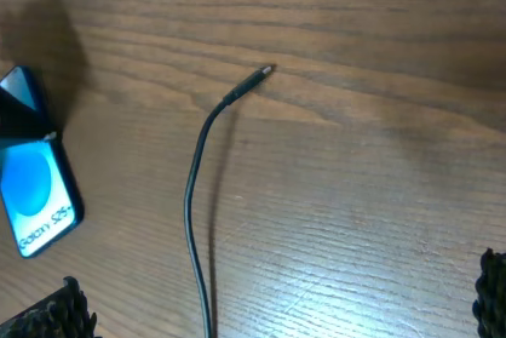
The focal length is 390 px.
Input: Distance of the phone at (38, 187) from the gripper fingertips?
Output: 285 mm
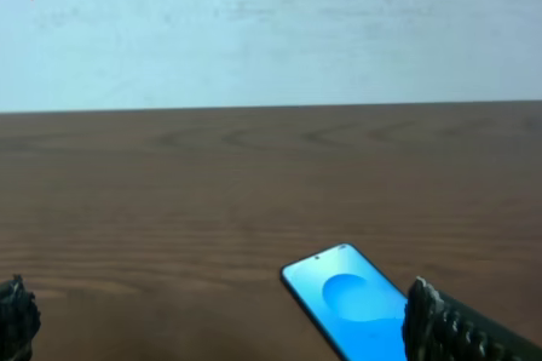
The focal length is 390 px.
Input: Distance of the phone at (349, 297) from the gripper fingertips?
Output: 241 mm
